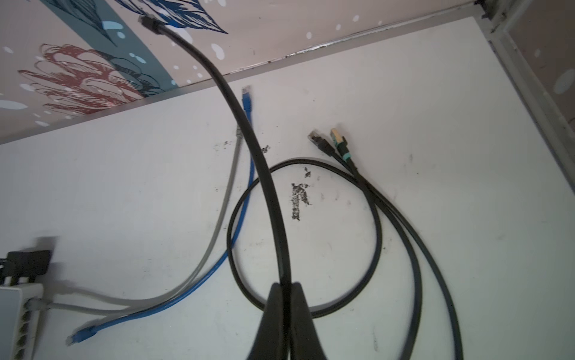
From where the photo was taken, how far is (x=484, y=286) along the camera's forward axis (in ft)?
0.65

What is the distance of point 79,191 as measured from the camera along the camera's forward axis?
36.5cm

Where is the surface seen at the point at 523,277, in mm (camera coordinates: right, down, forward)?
(227, 90, 193)

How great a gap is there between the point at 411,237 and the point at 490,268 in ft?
0.24

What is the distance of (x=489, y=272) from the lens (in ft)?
0.66

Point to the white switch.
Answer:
(15, 311)

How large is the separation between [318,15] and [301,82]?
0.10 m

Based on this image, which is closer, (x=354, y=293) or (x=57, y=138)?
(x=354, y=293)

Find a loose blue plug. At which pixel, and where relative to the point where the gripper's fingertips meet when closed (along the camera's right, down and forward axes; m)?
(81, 335), offset (-0.271, 0.146, 0.173)

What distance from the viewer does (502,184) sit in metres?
0.22

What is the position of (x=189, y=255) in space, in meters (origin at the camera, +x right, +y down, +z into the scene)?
(-0.134, 0.101, 0.279)

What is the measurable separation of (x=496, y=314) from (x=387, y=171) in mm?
159

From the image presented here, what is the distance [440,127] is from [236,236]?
29.3cm

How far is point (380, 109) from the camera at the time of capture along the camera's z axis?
11.06 inches

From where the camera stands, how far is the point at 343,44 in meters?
0.35

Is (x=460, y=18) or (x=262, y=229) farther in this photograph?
(x=460, y=18)

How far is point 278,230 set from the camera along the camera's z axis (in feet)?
0.31

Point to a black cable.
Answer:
[249,134]

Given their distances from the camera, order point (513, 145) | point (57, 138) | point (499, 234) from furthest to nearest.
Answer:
point (57, 138) > point (513, 145) > point (499, 234)

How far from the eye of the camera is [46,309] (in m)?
0.30
